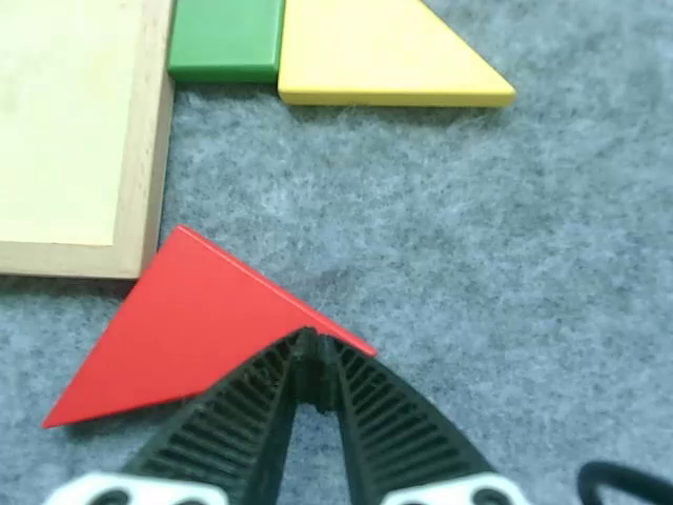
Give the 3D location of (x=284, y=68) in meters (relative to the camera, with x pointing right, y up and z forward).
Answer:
(-0.019, 0.053, 0.137)

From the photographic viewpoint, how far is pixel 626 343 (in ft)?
0.416

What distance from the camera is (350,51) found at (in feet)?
0.447

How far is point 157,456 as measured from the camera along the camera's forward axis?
0.081 metres

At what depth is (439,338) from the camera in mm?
131

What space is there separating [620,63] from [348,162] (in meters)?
0.083

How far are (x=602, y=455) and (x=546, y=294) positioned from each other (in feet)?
0.142

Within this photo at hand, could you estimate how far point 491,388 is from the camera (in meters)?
0.128

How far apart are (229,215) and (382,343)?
5.8 cm

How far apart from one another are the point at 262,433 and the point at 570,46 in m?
0.134

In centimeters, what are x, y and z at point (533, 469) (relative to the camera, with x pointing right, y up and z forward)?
(4.8, -5.6, 12.4)

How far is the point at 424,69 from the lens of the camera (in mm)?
133

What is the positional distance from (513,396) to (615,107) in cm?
8.6

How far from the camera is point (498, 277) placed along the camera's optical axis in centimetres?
13.2

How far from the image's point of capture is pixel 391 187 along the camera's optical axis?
138 mm

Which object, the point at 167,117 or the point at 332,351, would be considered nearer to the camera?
the point at 332,351

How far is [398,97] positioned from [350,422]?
0.291 feet

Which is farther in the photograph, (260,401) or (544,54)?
(544,54)

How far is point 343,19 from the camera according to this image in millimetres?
138

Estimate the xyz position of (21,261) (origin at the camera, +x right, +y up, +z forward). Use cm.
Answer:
(-9.3, -0.2, 13.5)

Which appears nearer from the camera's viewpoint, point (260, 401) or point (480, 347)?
point (260, 401)
